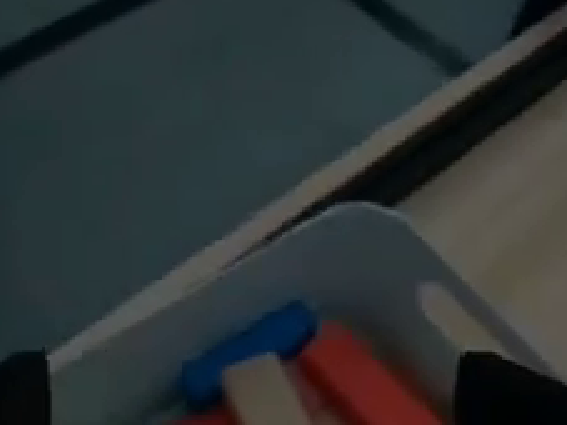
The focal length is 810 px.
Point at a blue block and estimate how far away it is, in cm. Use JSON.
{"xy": [278, 333], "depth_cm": 33.4}
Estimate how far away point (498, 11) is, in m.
1.821
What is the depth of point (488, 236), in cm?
40.8
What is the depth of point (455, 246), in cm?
40.5
